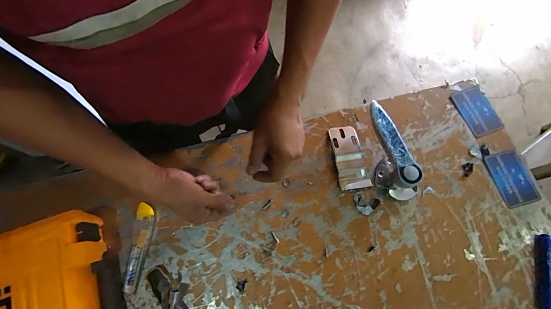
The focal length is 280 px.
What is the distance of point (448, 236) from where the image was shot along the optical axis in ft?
1.738

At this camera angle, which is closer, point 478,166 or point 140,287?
point 140,287

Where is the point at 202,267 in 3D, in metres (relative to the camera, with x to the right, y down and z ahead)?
(-0.134, 0.207, 0.509)

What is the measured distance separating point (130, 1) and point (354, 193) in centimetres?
47.2

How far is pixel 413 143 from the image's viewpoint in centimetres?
59.7

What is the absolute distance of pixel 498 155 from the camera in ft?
1.915

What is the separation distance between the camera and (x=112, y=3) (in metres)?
0.231

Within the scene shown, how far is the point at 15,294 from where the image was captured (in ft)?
1.337

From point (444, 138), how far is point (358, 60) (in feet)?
3.773

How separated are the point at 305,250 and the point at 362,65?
1.363m

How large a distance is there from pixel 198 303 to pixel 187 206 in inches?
7.38

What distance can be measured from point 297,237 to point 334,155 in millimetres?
179

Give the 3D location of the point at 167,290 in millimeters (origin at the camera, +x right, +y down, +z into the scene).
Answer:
(-179, 228, 465)

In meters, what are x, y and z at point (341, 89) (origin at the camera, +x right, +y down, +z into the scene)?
(0.371, -0.366, 1.565)

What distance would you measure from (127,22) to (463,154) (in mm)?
637

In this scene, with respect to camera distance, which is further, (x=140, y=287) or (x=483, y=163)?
(x=483, y=163)

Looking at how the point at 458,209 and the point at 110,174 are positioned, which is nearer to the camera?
the point at 110,174

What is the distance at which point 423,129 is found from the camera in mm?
602

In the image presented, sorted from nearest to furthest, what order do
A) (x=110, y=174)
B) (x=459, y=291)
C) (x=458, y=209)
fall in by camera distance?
(x=110, y=174), (x=459, y=291), (x=458, y=209)

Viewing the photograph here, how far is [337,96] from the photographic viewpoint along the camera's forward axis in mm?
1539

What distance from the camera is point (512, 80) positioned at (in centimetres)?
158.0

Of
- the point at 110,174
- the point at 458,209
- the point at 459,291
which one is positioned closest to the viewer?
the point at 110,174

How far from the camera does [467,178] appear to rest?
1.859 ft
